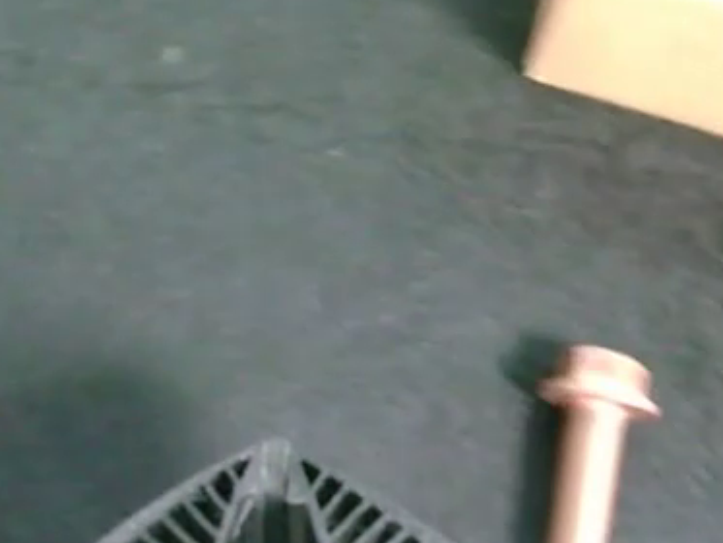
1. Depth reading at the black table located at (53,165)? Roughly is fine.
About 8 inches.
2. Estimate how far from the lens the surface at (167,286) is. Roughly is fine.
Roughly 8 inches.
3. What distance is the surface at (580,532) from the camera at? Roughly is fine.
The camera is 6 inches from the surface at (580,532).
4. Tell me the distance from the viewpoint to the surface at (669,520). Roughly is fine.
Approximately 7 inches.
